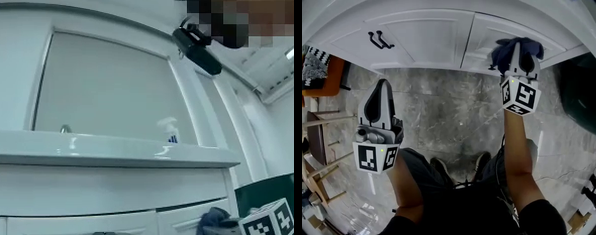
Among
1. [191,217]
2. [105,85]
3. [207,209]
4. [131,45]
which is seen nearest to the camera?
[191,217]

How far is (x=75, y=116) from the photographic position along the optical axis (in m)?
1.041

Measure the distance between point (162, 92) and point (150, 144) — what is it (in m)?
1.495

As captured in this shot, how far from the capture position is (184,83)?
2018 millimetres

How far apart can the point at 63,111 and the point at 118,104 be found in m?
0.481

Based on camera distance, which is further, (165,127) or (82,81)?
(82,81)

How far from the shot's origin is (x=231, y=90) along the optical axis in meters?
2.627

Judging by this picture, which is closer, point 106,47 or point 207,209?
point 207,209

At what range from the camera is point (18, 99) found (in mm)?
704

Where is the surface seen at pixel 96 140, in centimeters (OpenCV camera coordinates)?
(-9.0, 4.0, 26.3)

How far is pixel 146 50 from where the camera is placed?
2.131 m

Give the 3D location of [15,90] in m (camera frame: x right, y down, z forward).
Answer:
(-0.765, -0.217, 0.726)

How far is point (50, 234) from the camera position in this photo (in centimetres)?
16.0

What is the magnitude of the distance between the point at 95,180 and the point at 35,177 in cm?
11.2

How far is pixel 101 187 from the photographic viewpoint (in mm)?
257

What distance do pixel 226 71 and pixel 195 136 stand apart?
205.5cm

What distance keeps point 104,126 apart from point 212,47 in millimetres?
2470

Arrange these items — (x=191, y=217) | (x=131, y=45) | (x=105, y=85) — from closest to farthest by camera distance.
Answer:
(x=191, y=217) → (x=105, y=85) → (x=131, y=45)

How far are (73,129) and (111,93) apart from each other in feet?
1.724

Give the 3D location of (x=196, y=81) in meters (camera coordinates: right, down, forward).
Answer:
(0.623, -0.463, 2.027)

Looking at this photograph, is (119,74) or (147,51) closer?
(119,74)

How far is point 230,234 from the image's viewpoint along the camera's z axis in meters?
0.257

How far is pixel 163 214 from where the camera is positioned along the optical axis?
29.2 centimetres
